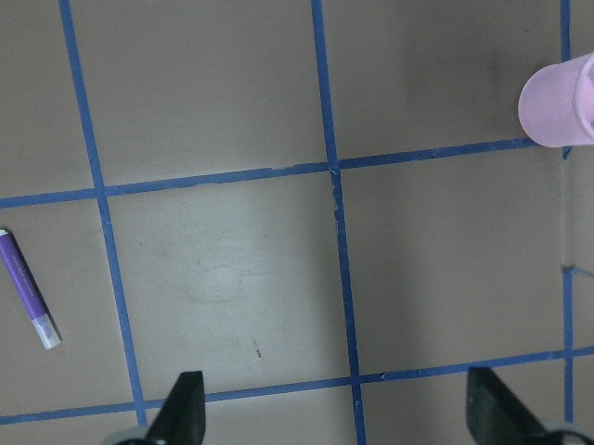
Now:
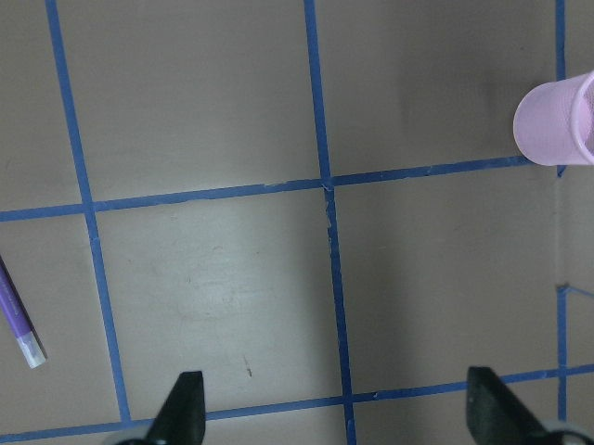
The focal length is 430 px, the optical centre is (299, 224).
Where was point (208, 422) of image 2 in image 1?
[218, 402]
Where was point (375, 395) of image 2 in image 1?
[382, 376]
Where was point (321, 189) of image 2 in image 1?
[328, 172]
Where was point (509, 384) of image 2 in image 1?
[515, 365]
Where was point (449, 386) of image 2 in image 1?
[456, 367]
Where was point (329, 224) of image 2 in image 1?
[336, 207]
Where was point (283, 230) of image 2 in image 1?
[291, 213]
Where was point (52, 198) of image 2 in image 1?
[65, 183]
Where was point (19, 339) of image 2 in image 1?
[35, 321]
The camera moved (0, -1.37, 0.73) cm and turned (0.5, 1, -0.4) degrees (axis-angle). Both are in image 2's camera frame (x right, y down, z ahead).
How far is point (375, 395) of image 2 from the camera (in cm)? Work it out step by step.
Same point in image 1: (382, 376)
Lens distortion: small
With the camera's turn undone = (382, 376) rotated by (-0.5, -1, 0.4) degrees = (373, 380)
Disparity in y = 380 − 395 = -15 px
Pixels from centre = 380 − 224 = 156 px
Depth = (focal length × move down − pixels from centre × move ahead) / disparity = (430 × (-1.37) − 156 × 0.73) / (-15) = (-589.1 − 113.88) / (-15) = -702.98 / (-15) = 46.9 cm
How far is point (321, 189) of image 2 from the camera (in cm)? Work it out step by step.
Same point in image 1: (328, 172)
Lens distortion: small
With the camera's turn undone = (328, 172) rotated by (-0.5, -1, 0.4) degrees = (321, 176)
Disparity in y = 176 − 189 = -13 px
Pixels from centre = 176 − 224 = -48 px
Depth = (focal length × move down − pixels from centre × move ahead) / disparity = (430 × (-1.37) − (-48) × 0.73) / (-13) = (-589.1 − (-35.04)) / (-13) = -554.06 / (-13) = 42.6 cm
